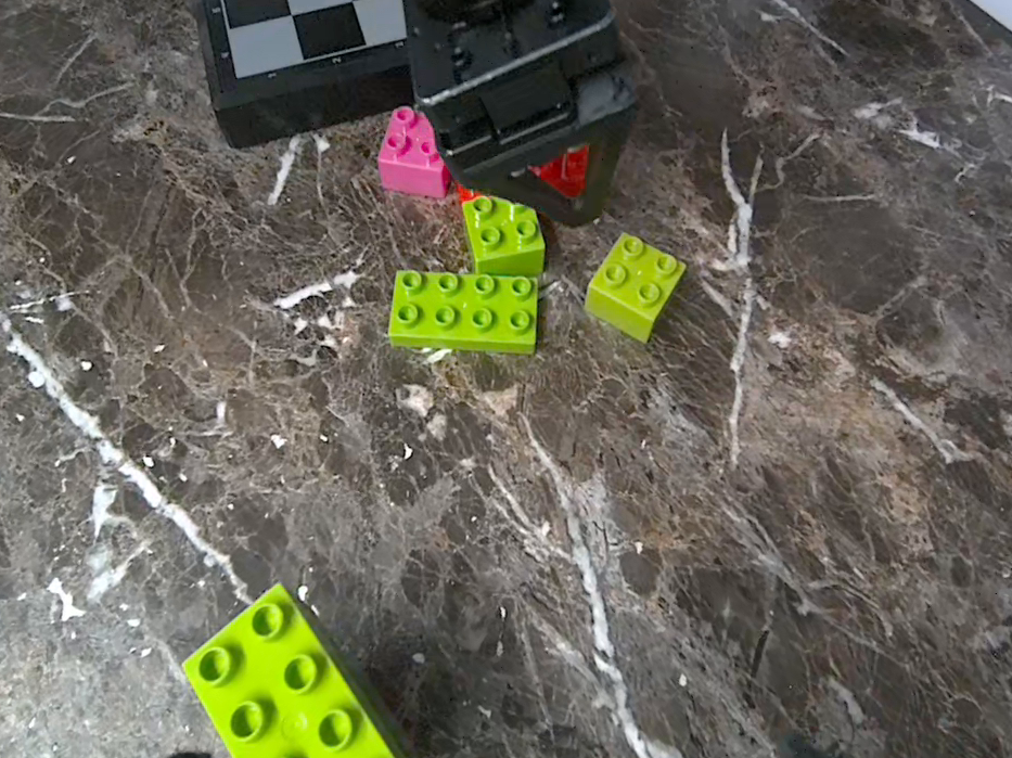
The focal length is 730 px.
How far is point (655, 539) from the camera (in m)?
0.285
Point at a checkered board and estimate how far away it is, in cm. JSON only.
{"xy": [298, 3], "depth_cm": 37.5}
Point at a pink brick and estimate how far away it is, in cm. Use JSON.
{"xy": [414, 170], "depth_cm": 34.4}
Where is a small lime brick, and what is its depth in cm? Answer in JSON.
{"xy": [639, 274], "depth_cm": 31.4}
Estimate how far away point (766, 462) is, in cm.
29.8
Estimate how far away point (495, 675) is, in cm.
26.4
